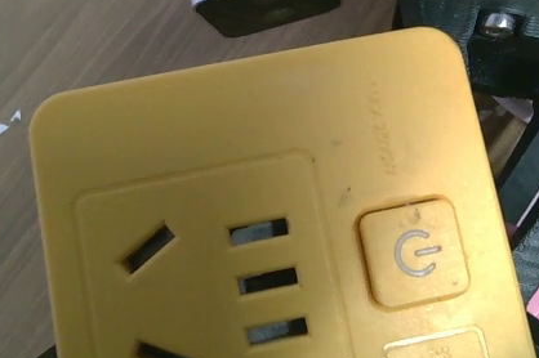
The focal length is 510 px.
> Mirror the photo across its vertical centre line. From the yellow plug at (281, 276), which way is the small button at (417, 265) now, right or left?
left
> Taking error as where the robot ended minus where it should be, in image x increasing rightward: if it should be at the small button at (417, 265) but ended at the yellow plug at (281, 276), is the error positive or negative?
negative
